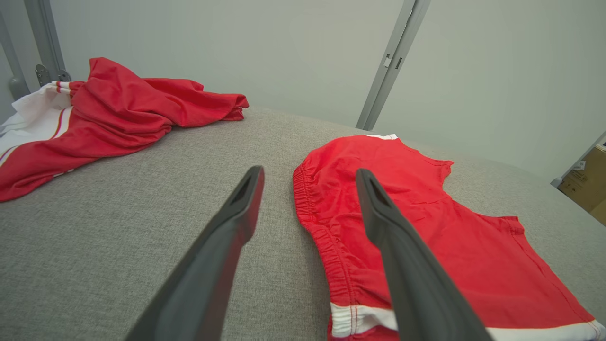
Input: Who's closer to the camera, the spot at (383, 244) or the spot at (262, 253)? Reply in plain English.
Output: The spot at (383, 244), it seems.
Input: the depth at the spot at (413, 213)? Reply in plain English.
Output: About 253 millimeters from the camera.
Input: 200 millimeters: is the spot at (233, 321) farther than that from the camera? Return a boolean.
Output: False
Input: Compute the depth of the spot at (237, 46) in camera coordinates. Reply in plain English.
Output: About 577 millimeters from the camera.
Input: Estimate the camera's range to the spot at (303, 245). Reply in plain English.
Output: Roughly 213 millimeters from the viewpoint.
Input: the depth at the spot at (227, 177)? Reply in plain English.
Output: The spot at (227, 177) sits about 255 millimeters away.
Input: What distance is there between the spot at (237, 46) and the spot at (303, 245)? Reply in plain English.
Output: approx 546 millimeters
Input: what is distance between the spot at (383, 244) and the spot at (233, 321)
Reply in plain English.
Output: Just about 135 millimeters.
